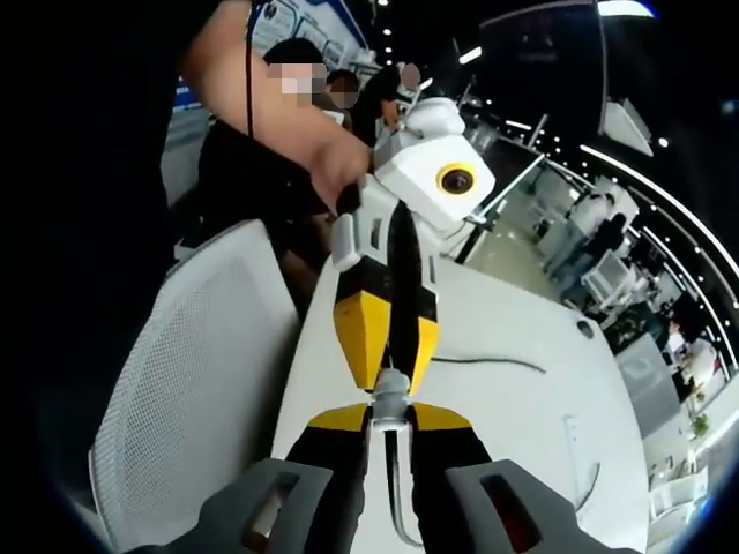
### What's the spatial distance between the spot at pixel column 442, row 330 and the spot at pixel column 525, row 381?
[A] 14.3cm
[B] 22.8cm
B

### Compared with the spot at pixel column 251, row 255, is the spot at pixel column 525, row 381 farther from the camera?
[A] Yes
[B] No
A

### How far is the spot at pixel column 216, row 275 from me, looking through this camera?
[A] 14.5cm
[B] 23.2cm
B

